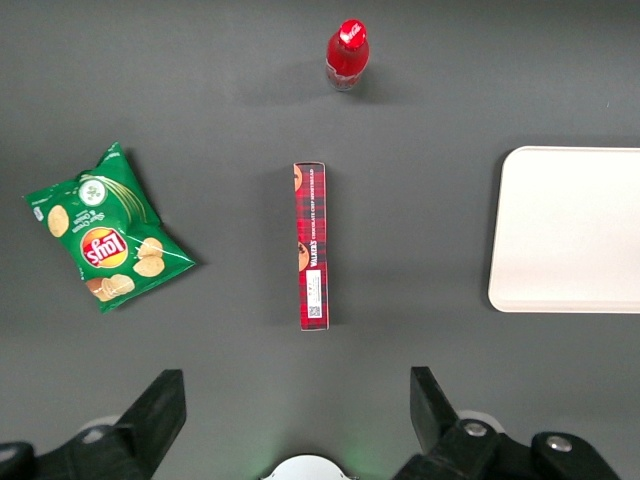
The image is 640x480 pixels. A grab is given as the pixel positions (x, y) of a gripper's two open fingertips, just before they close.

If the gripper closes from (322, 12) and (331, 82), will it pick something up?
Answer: No

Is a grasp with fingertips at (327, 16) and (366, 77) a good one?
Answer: Yes

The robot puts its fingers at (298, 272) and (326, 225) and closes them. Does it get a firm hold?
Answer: No

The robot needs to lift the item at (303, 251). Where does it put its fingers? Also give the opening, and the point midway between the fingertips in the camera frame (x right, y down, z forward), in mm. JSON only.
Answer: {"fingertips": [[292, 245], [332, 244]], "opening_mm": 56, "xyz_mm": [-14, 0, 541]}

